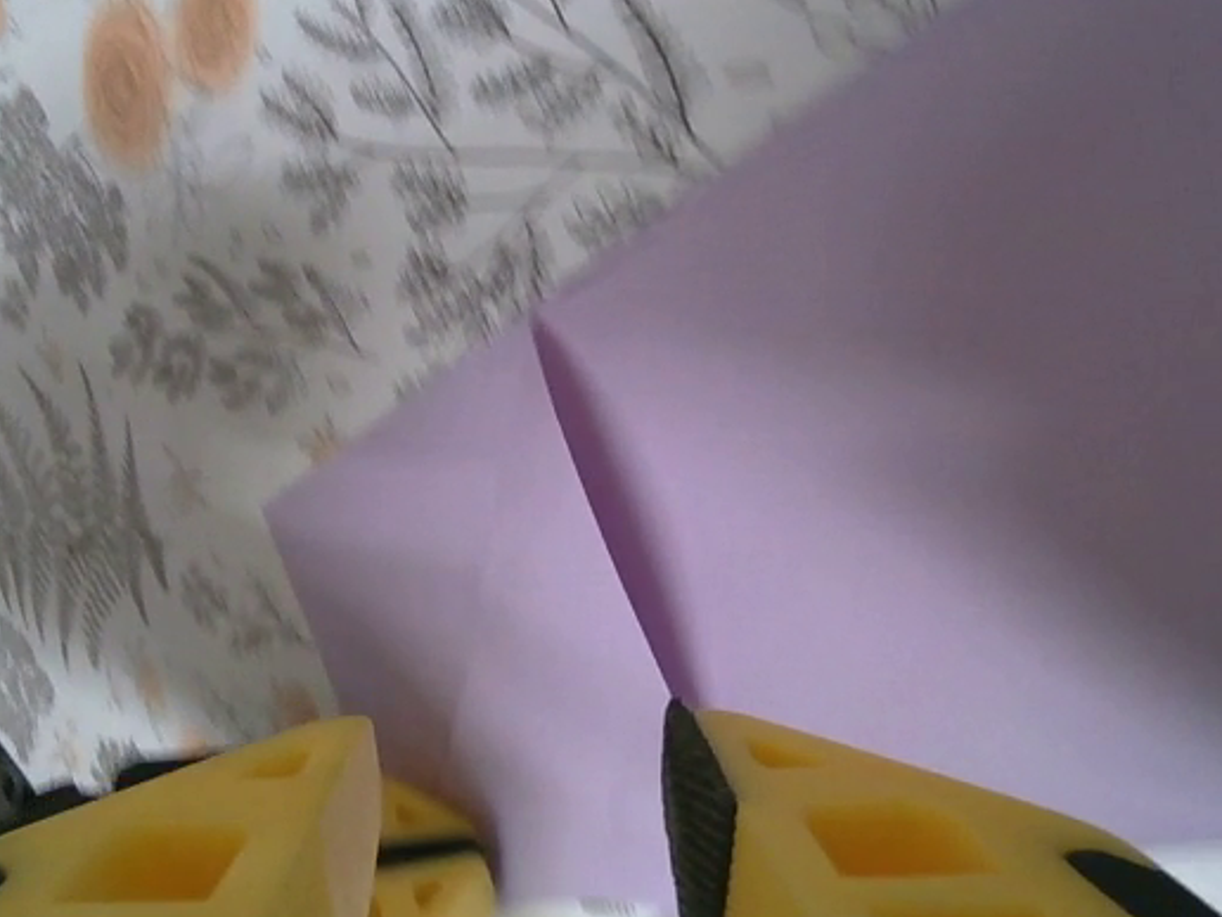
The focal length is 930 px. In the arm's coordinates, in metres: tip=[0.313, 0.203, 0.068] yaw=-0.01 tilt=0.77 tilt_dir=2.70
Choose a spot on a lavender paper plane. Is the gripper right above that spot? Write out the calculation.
Lavender paper plane: at (884, 451)
Spot straight below the gripper: (778, 598)
Error right in the picture ~ 0.015 m
Error up in the picture ~ 0.024 m
Picture right, in the arm's axes = (cos(yaw), sin(yaw)) = (cos(-0.01), sin(-0.01)) = (1.000, -0.010)
Picture up, in the arm's axes = (-sin(yaw), cos(yaw)) = (0.010, 1.000)
Move = error right * picture right + error up * picture up = 0.015 * (1.000, -0.010) + 0.024 * (0.010, 1.000) = (0.015, 0.024) m
New position = tip + move = (0.313, 0.203) + (0.015, 0.024) = (0.328, 0.227) m
Length of the move = sqrt(0.015**2 + 0.024**2) = 0.028 m
Lined up (within 0.02 m)? 0.028 >= 0.02, so no
